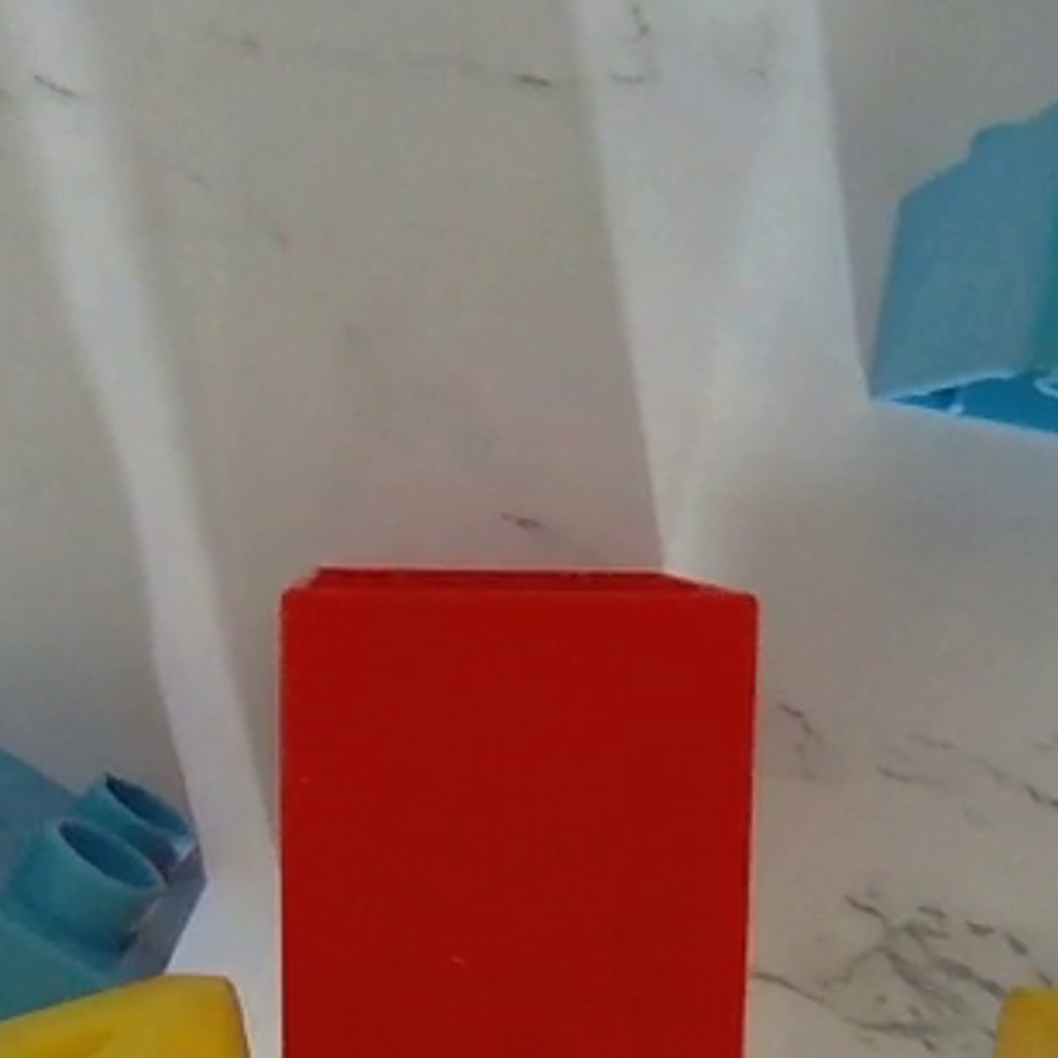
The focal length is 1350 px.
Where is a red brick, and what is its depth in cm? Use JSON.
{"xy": [513, 863], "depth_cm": 9.0}
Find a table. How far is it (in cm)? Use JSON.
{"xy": [32, 228], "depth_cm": 11.0}
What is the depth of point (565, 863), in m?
0.09
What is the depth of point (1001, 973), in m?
0.13
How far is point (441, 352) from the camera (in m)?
0.12
